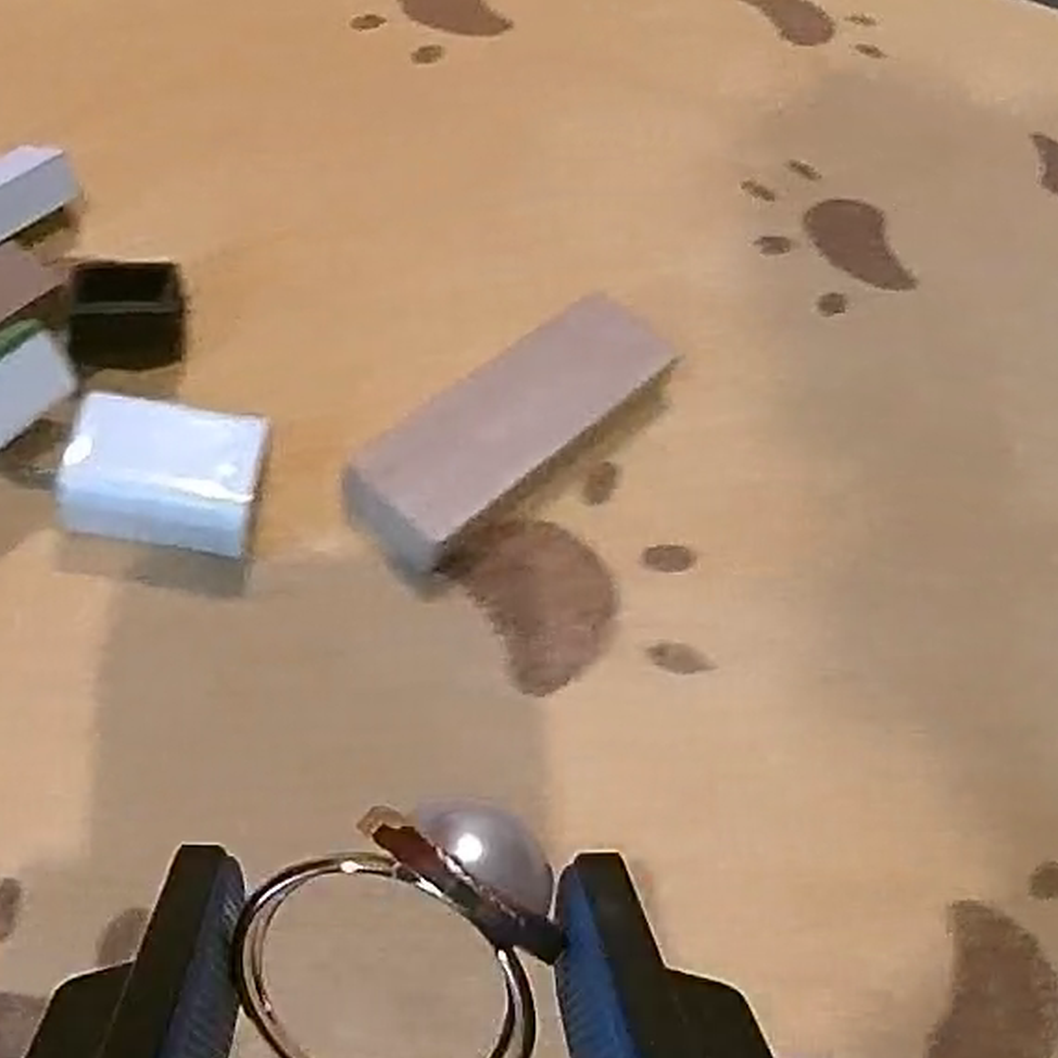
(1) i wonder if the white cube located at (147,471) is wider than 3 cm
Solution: yes
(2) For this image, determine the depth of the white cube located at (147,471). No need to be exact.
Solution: I'd estimate 24 cm.
